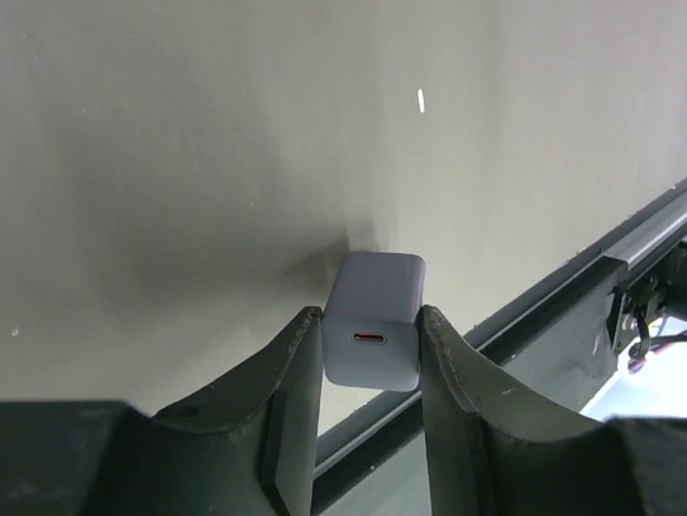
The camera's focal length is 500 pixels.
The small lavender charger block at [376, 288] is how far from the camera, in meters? 0.146
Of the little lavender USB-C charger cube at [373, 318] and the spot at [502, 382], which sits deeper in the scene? little lavender USB-C charger cube at [373, 318]
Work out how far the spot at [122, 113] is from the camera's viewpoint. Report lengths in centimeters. 11.3
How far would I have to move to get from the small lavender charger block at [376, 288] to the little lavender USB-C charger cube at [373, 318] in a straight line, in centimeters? 1.3
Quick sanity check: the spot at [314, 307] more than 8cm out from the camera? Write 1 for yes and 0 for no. 1
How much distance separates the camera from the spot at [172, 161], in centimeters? 12.4
